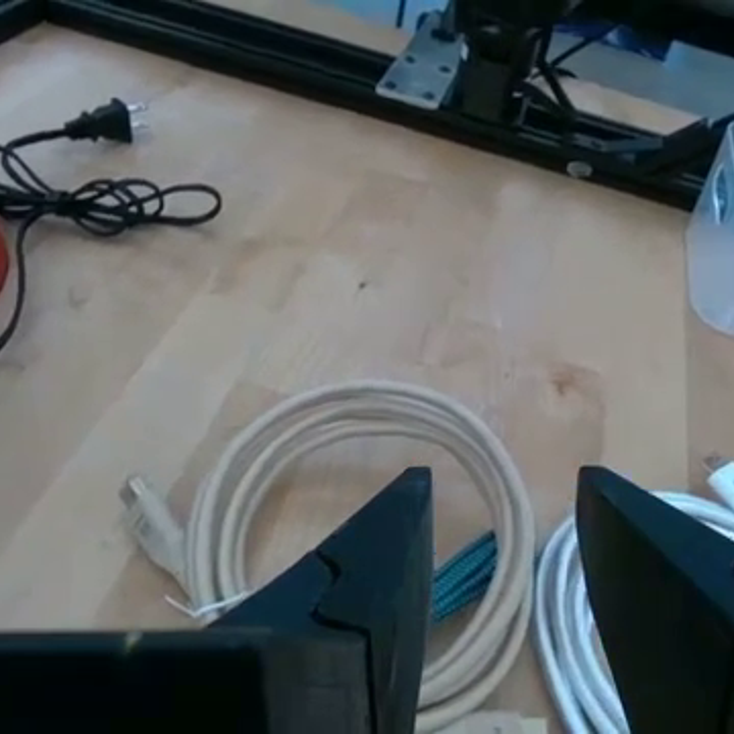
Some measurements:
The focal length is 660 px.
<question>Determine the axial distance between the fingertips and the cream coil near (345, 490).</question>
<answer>168 mm.</answer>
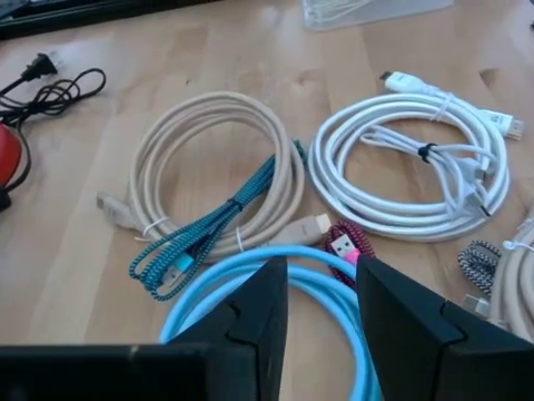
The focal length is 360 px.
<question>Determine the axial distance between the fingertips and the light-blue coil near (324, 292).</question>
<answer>92 mm.</answer>
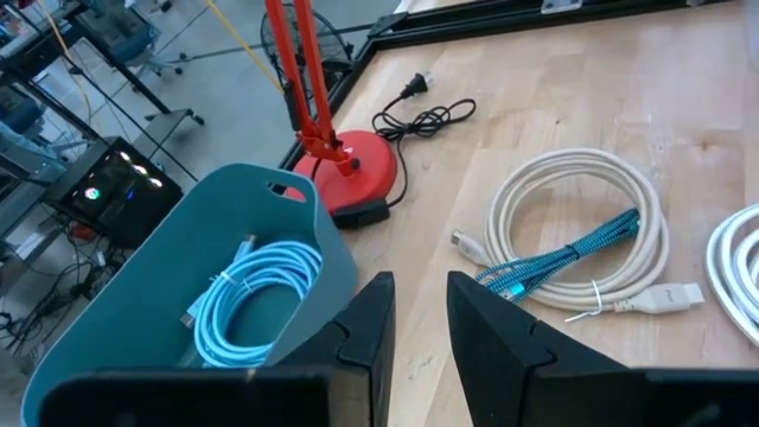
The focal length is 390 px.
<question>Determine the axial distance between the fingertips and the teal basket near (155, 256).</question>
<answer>260 mm.</answer>
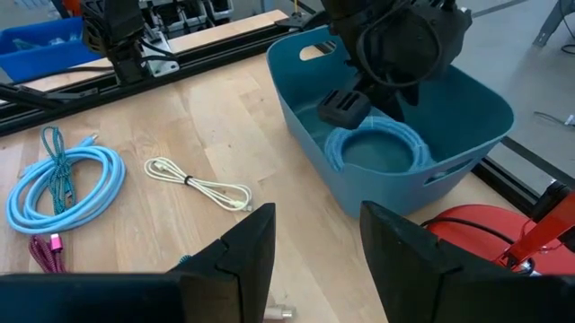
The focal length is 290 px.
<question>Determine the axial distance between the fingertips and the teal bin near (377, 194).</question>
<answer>150 mm.</answer>
